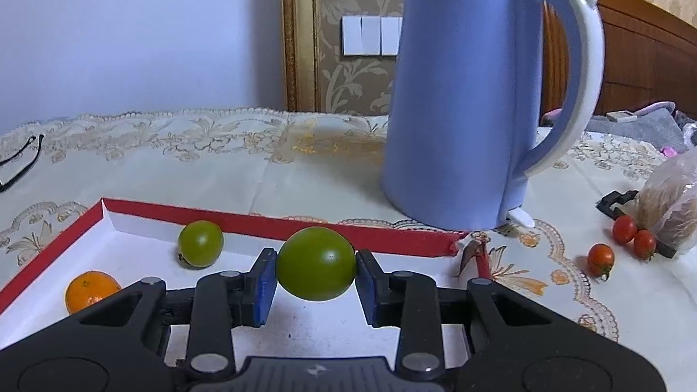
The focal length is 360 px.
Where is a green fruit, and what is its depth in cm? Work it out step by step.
Location: (315, 261)
Edge pixels: (316, 226), (316, 300)
Apparent size = 300 − 226 = 74 px
Actual size ≈ 2.9 cm
Depth = focal length × actual size ÷ apparent size = 360 × 2.9 ÷ 74 = 14.1 cm
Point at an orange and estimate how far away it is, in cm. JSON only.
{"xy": [88, 287], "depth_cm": 18.9}
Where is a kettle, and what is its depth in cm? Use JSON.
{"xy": [462, 155], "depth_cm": 27.1}
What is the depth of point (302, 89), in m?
0.799
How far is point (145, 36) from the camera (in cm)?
81.1
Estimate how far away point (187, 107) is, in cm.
90.4
